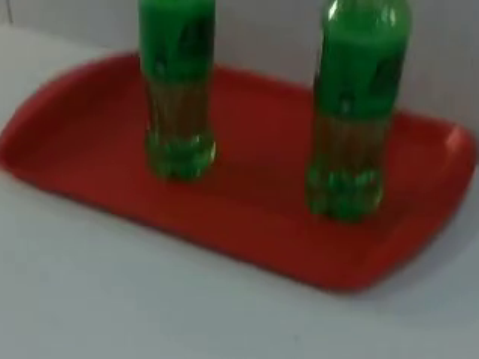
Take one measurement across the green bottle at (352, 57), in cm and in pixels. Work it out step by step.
True span ≈ 5.7 cm
Edges: (321, 53), (403, 64)
Apparent span = √((403 − 321)² + (64 − 53)²) = 83 px
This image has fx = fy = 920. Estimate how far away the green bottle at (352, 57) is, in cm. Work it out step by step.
Depth = focal length × true span / apparent span = 920 × 5.7 / 83 = 63.2 cm
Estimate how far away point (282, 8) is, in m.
0.833
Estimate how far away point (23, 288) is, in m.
0.672
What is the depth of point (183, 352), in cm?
61.4
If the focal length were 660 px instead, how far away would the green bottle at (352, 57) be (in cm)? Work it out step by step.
Depth = focal length × true span / apparent span = 660 × 5.7 / 83 = 45.3 cm
